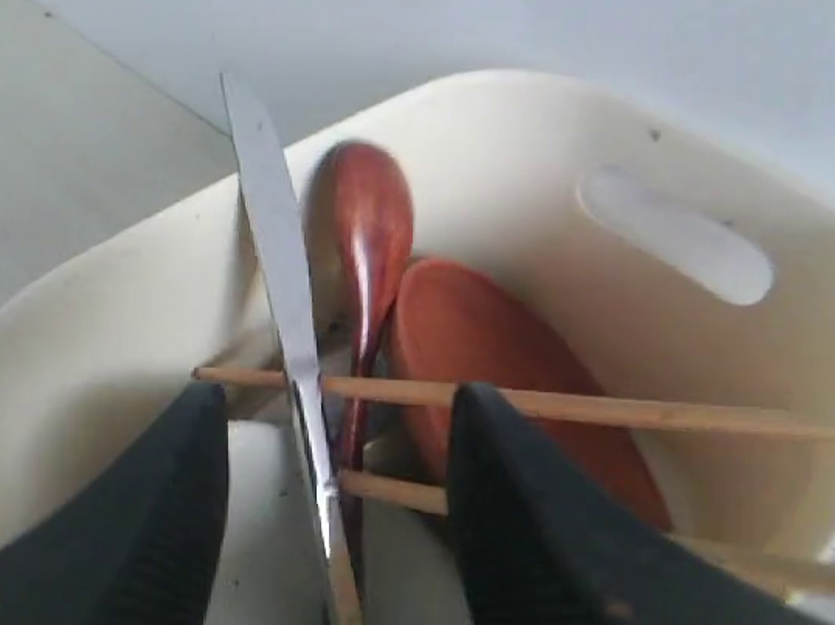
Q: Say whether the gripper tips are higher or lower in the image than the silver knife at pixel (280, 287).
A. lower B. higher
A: A
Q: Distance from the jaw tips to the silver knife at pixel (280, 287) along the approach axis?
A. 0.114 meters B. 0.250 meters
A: A
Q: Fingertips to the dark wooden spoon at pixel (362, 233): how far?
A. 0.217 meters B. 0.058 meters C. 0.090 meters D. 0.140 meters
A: D
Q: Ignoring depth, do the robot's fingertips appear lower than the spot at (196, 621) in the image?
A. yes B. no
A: B
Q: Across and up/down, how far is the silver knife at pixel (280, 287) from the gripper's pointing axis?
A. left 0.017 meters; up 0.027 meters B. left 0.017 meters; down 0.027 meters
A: B
